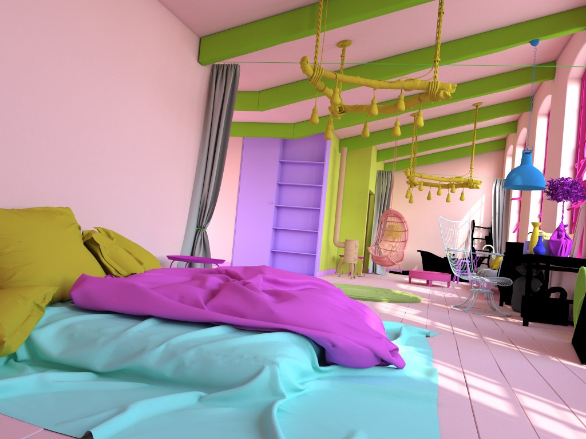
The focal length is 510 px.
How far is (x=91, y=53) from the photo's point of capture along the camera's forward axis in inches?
161

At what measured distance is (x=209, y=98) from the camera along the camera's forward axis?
6115mm

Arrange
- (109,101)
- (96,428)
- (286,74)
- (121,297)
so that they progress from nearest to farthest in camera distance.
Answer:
(96,428), (121,297), (109,101), (286,74)

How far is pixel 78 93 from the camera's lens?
3978mm

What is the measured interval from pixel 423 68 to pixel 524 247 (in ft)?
9.31

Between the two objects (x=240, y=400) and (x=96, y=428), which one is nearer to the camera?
(x=96, y=428)

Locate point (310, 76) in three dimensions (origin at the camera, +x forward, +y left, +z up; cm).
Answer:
(517, -18, 152)

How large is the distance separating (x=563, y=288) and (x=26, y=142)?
608 cm

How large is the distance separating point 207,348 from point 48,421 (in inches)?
28.9

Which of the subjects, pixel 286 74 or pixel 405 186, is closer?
pixel 286 74

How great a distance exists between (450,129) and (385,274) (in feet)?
13.0

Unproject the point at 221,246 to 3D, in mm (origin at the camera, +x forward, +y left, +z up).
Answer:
(10838, 1522, -443)

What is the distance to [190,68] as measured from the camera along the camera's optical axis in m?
5.66

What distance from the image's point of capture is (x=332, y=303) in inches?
130

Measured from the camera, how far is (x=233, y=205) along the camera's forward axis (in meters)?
10.8

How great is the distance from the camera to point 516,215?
484 inches

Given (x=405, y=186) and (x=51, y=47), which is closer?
(x=51, y=47)

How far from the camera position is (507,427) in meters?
2.23

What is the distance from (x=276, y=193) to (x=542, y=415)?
8.44 meters

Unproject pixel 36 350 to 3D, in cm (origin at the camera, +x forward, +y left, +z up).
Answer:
(249, 126, -61)

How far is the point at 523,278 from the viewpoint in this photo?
717 centimetres

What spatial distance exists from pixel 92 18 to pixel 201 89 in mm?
1966

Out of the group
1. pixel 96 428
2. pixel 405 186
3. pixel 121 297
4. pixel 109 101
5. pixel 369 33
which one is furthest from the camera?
pixel 405 186
